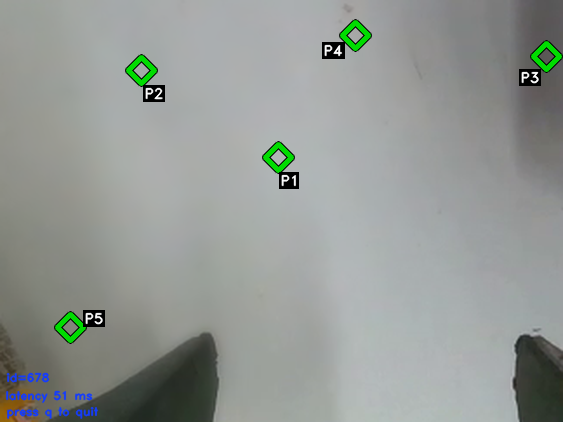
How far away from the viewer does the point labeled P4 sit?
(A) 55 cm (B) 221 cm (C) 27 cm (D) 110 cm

(C)

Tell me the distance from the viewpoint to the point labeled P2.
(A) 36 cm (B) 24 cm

(B)

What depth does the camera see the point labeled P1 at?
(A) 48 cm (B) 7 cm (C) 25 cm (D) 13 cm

(C)

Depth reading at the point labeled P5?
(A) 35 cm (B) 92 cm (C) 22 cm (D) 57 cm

(C)

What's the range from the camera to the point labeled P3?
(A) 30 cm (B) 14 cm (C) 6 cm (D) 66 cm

(A)

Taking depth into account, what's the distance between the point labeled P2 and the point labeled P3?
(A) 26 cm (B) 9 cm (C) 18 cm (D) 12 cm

(C)

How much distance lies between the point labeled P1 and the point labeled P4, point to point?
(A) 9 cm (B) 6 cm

(B)

